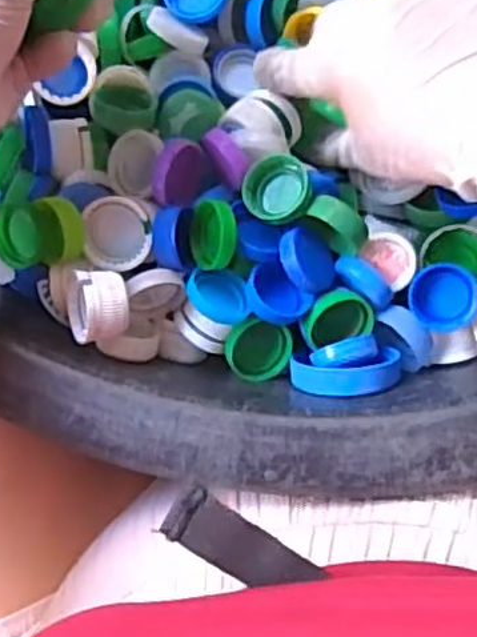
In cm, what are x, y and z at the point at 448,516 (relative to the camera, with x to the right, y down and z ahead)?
(8.5, 8.1, 33.4)

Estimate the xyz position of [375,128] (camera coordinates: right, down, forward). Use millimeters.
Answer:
(54, -75, 329)

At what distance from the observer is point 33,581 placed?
41.2cm

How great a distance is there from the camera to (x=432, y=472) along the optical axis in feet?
1.09

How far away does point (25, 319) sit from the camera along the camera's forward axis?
39.8cm

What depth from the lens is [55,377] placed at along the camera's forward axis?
0.34m

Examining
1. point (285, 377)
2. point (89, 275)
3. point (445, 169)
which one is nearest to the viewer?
point (445, 169)

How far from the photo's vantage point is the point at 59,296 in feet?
1.23

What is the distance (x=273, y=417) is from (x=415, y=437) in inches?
2.27

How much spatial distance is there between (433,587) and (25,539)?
8.77 inches

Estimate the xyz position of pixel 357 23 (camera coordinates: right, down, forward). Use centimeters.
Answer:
(4.7, -11.6, 32.7)

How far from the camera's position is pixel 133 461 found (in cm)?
34.3

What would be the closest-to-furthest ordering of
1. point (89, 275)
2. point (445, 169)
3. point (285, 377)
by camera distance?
1. point (445, 169)
2. point (89, 275)
3. point (285, 377)

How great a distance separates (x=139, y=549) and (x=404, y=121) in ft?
0.70

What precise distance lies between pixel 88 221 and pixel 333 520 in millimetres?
171

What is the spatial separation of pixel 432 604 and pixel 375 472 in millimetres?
83

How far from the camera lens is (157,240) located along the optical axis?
14.39 inches

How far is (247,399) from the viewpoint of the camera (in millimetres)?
353

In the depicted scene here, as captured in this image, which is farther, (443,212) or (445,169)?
(443,212)

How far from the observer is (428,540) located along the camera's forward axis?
328mm

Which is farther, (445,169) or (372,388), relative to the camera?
(372,388)

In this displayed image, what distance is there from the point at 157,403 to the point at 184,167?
0.11 m
